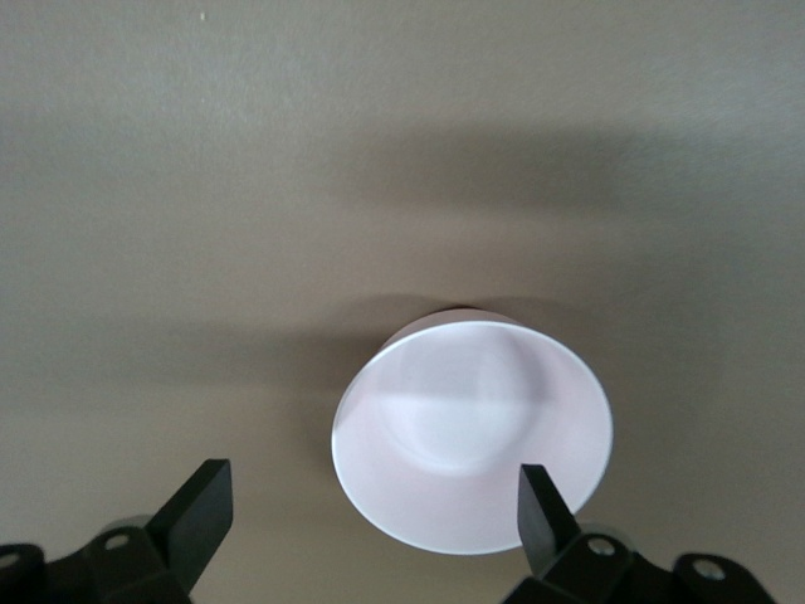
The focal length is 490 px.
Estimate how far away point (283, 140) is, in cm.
20.5
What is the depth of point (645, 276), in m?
0.226
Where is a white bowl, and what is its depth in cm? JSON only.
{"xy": [471, 395], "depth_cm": 24.8}
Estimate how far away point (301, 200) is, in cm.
21.4
